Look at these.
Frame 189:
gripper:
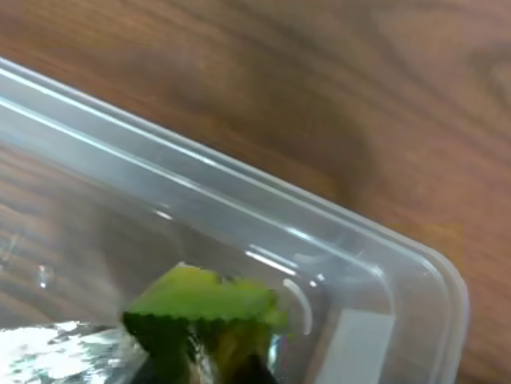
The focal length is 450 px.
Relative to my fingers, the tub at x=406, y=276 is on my right.
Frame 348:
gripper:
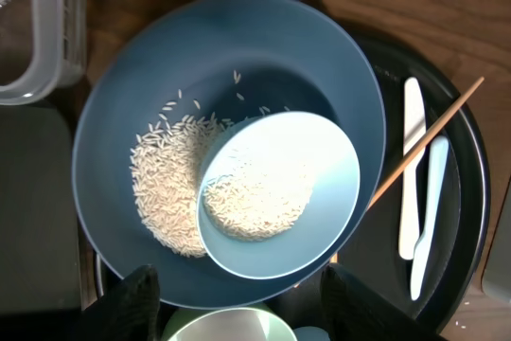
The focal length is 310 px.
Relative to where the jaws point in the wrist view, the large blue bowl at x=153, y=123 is 0.01 metres up.
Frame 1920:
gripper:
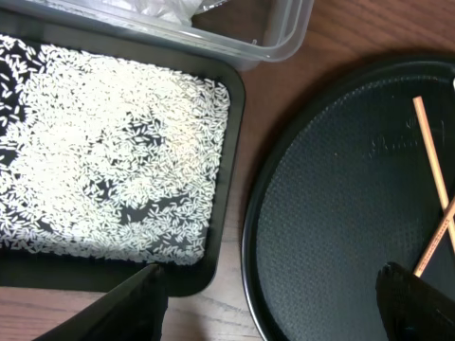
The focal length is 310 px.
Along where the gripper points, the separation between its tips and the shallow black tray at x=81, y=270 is 0.12 metres.
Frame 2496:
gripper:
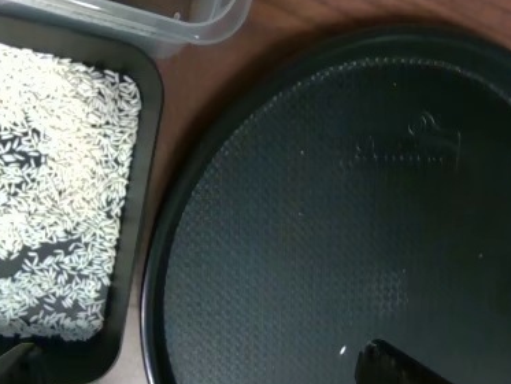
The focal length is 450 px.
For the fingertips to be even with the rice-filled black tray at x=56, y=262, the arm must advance 0.16 metres.
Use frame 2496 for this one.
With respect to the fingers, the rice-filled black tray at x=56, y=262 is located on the left.
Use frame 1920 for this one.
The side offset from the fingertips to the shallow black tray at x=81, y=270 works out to 0.16 metres left.
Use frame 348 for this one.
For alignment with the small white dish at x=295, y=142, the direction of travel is right.
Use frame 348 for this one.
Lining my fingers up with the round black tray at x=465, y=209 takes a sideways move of 0.23 metres right.
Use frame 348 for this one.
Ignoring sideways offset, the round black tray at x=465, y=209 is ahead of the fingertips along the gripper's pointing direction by 0.19 metres.
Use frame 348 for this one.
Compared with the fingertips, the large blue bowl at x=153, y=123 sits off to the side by 0.06 metres left.
